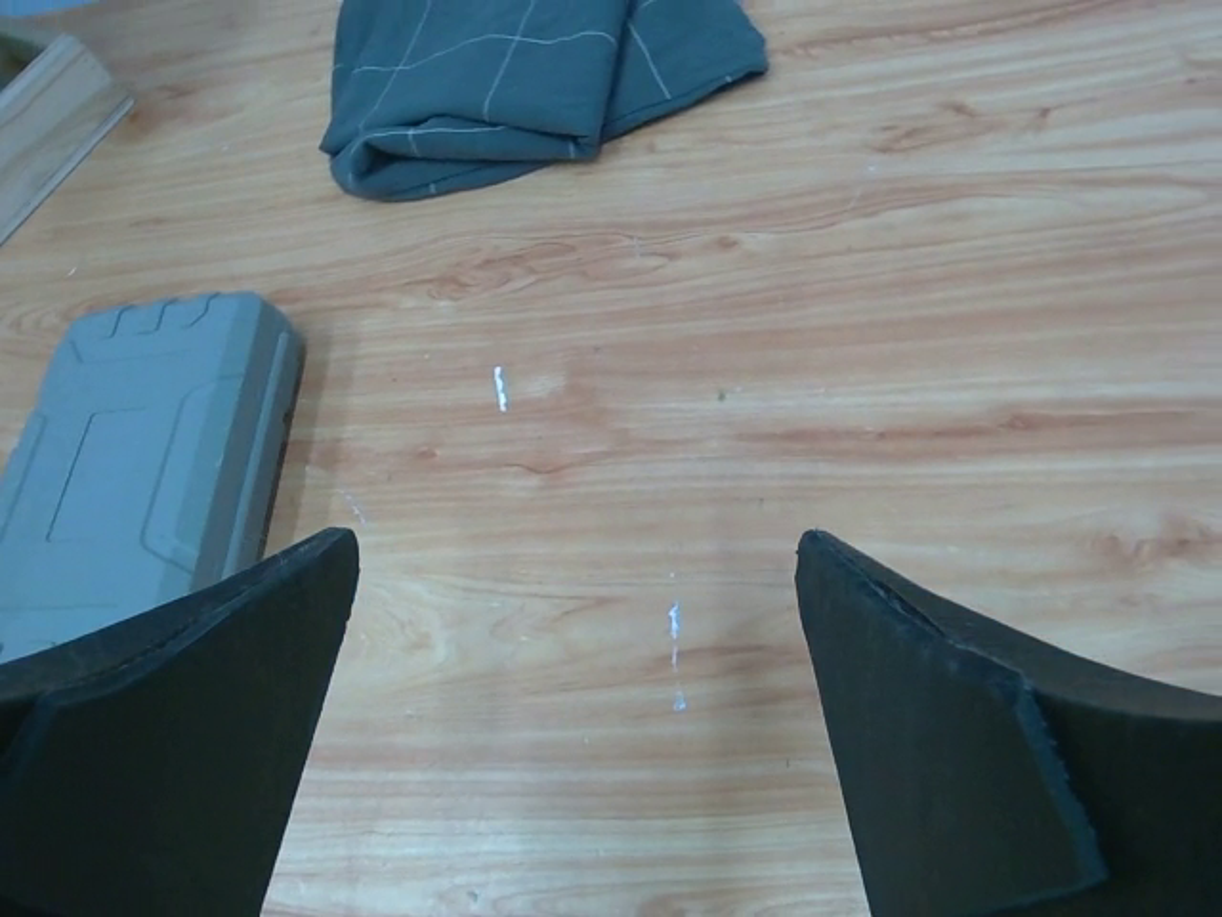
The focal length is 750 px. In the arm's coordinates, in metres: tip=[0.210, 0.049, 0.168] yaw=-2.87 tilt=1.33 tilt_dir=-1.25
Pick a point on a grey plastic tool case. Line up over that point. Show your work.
Grey plastic tool case: pixel (138, 482)
Going straight down, the gripper lands at: (668, 683)
Gap right in the picture ≈ -0.228 m
Gap up in the picture ≈ 0.084 m
Picture right, in the arm's axes = (cos(yaw), sin(yaw)) = (cos(-2.87), sin(-2.87)) = (-0.963, -0.268)
Picture up, in the arm's axes = (-sin(yaw), cos(yaw)) = (0.268, -0.963)
Move = gap right × picture right + gap up × picture up = -0.228 × (-0.963, -0.268) + 0.084 × (0.268, -0.963) = (0.242, -0.020) m
New position = tip + move = (0.210, 0.049) + (0.242, -0.020) = (0.452, 0.029) m
Length of the move = √(0.242² + (-0.020)²) = 0.243 m
Lined up to begin with (within 0.02 m)? 0.243 ≥ 0.02, so no
